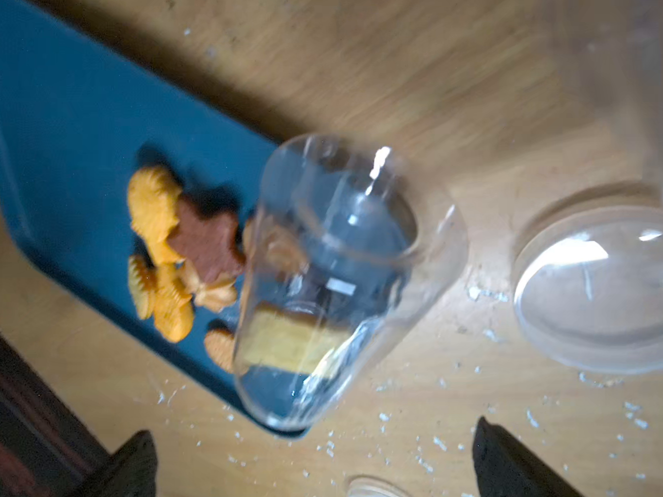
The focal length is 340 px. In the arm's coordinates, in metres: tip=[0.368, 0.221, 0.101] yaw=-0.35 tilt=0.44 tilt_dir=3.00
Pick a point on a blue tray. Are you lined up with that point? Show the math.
Blue tray: pixel (78, 117)
Going straight down, the gripper lands at: (393, 268)
Gap right in the picture: about -0.200 m
Gap up in the picture: about 0.053 m
Picture right, in the arm's axes = (cos(yaw), sin(yaw)) = (cos(-0.35), sin(-0.35)) = (0.939, -0.343)
Picture up, in the arm's axes = (-sin(yaw), cos(yaw)) = (0.343, 0.939)
Move = gap right * picture right + gap up * picture up = -0.200 * (0.939, -0.343) + 0.053 * (0.343, 0.939) = (-0.170, 0.118) m
New position = tip + move = (0.368, 0.221) + (-0.170, 0.118) = (0.198, 0.339) m
Length of the move = sqrt((-0.170)^2 + 0.118^2) = 0.207 m
Lined up (within 0.02 m)? 0.207 >= 0.02, so no
